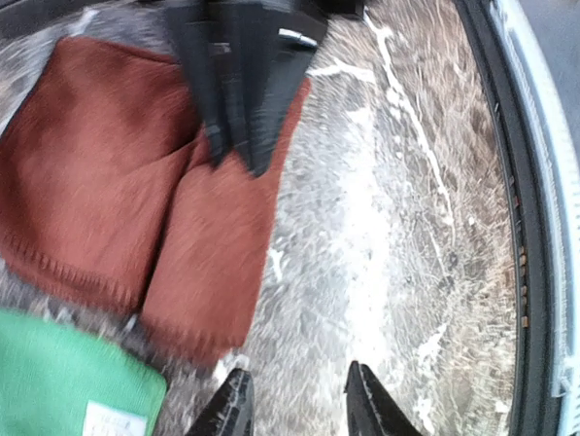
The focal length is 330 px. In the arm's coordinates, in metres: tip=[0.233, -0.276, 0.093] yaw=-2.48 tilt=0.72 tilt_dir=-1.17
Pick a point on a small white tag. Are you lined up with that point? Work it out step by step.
Small white tag: at (103, 420)
Spot straight below the gripper: (267, 345)
Error right in the picture ≈ -0.092 m
Error up in the picture ≈ -0.048 m
Picture right, in the arm's axes = (cos(yaw), sin(yaw)) = (cos(-2.48), sin(-2.48)) = (-0.789, -0.614)
Picture up, in the arm's axes = (-sin(yaw), cos(yaw)) = (0.614, -0.789)
Move = error right × picture right + error up × picture up = -0.092 × (-0.789, -0.614) + (-0.048) × (0.614, -0.789) = (0.043, 0.094) m
Goal = tip + move = (0.233, -0.276) + (0.043, 0.094) = (0.276, -0.182) m
Length of the move = √(0.043² + 0.094²) = 0.103 m
Lined up (within 0.02 m)? 0.103 ≥ 0.02, so no
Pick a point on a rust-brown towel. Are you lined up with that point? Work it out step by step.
Rust-brown towel: at (88, 163)
Spot straight below the gripper: (267, 345)
Error right in the picture ≈ -0.100 m
Error up in the picture ≈ 0.090 m
Picture right, in the arm's axes = (cos(yaw), sin(yaw)) = (cos(-2.48), sin(-2.48)) = (-0.789, -0.614)
Picture up, in the arm's axes = (-sin(yaw), cos(yaw)) = (0.614, -0.789)
Move = error right × picture right + error up × picture up = -0.100 × (-0.789, -0.614) + 0.090 × (0.614, -0.789) = (0.134, -0.010) m
Goal = tip + move = (0.233, -0.276) + (0.134, -0.010) = (0.367, -0.286) m
Length of the move = √(0.134² + (-0.010)²) = 0.134 m
Lined up (within 0.02 m)? 0.134 ≥ 0.02, so no
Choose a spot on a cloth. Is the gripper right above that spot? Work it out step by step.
Cloth: at (105, 183)
Spot straight below the gripper: (267, 345)
Error right in the picture ≈ -0.087 m
Error up in the picture ≈ 0.079 m
Picture right, in the arm's axes = (cos(yaw), sin(yaw)) = (cos(-2.48), sin(-2.48)) = (-0.789, -0.614)
Picture up, in the arm's axes = (-sin(yaw), cos(yaw)) = (0.614, -0.789)
Move = error right × picture right + error up × picture up = -0.087 × (-0.789, -0.614) + 0.079 × (0.614, -0.789) = (0.117, -0.009) m
Goal = tip + move = (0.233, -0.276) + (0.117, -0.009) = (0.350, -0.285) m
Length of the move = √(0.117² + (-0.009)²) = 0.117 m
Lined up (within 0.02 m)? 0.117 ≥ 0.02, so no
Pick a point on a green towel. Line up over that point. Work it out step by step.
Green towel: at (62, 381)
Spot straight below the gripper: (267, 345)
Error right in the picture ≈ -0.116 m
Error up in the picture ≈ -0.028 m
Picture right, in the arm's axes = (cos(yaw), sin(yaw)) = (cos(-2.48), sin(-2.48)) = (-0.789, -0.614)
Picture up, in the arm's axes = (-sin(yaw), cos(yaw)) = (0.614, -0.789)
Move = error right × picture right + error up × picture up = -0.116 × (-0.789, -0.614) + (-0.028) × (0.614, -0.789) = (0.074, 0.093) m
Goal = tip + move = (0.233, -0.276) + (0.074, 0.093) = (0.307, -0.183) m
Length of the move = √(0.074² + 0.093²) = 0.119 m
Lined up already (within 0.02 m)? 0.119 ≥ 0.02, so no
